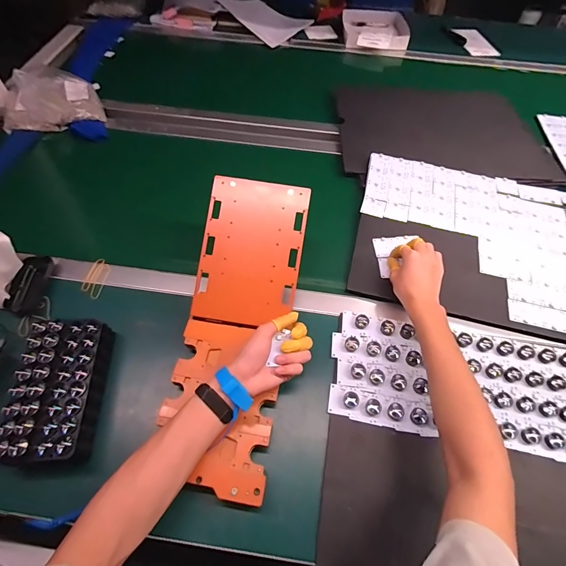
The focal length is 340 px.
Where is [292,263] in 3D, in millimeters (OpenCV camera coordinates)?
(16, -31, 539)

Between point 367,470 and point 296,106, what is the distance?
1.396m

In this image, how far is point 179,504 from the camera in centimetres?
42.6

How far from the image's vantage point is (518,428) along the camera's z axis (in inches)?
19.40

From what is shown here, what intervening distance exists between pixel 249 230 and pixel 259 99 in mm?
1048

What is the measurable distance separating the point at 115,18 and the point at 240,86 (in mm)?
442

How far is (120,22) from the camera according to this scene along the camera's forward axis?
1.088 meters

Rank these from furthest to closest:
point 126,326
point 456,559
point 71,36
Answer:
point 71,36 → point 126,326 → point 456,559

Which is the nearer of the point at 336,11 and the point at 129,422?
the point at 129,422

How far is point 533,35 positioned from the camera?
1813 mm

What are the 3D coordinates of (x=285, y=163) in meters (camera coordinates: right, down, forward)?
(0.006, -0.293, 0.823)

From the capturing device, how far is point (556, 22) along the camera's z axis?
1733 millimetres

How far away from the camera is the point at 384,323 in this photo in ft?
1.879

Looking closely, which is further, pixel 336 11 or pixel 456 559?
pixel 336 11

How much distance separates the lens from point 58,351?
0.489 metres

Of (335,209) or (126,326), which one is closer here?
(126,326)

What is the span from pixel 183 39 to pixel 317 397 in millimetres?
1235

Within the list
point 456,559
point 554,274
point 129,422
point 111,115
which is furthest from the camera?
point 111,115

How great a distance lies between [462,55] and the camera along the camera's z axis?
1.091 metres

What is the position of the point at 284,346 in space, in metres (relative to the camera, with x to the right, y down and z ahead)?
(0.002, 0.091, 0.477)

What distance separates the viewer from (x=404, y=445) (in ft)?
1.604

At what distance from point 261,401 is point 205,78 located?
1220 millimetres

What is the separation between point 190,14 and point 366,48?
587 mm
